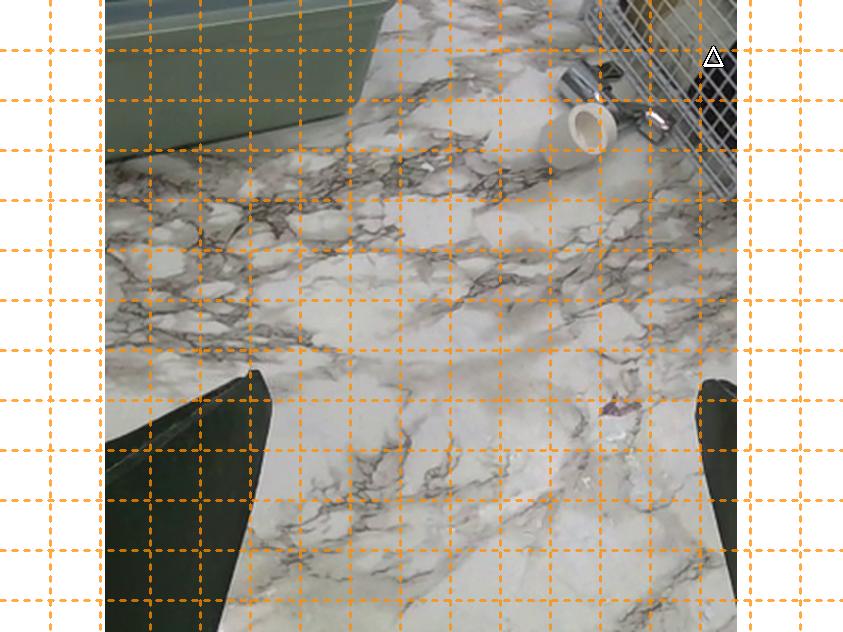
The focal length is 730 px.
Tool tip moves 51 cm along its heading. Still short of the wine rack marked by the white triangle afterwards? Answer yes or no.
no

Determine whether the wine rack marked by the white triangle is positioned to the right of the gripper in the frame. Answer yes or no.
yes

